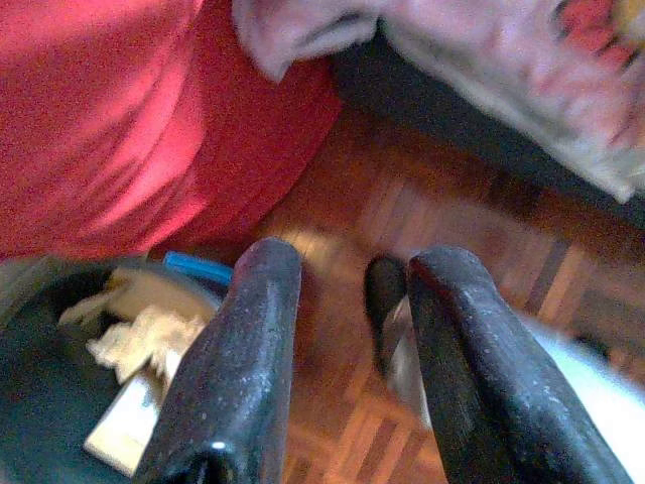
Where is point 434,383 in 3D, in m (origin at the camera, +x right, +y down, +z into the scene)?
(0.023, 0.030, 0.083)

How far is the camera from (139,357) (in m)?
0.520

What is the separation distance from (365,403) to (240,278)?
2.052ft

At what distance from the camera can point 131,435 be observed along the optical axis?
462 mm

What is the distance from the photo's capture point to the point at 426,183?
635mm

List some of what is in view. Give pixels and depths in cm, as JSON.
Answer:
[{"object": "parquet floor", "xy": [422, 202], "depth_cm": 63.7}]

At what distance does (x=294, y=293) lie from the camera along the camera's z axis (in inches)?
3.35

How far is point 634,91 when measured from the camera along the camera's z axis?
0.841 ft

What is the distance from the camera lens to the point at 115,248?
0.359 meters

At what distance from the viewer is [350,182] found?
2.120 feet

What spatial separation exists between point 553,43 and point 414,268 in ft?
0.851

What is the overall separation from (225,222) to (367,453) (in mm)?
436

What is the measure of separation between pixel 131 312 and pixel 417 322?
19.13 inches

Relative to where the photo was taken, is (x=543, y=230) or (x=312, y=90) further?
(x=543, y=230)

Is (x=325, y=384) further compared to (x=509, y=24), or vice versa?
(x=325, y=384)

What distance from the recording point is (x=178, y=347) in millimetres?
458

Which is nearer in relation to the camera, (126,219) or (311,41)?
(126,219)

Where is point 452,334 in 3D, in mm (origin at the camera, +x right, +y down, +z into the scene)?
(23, 17, 71)
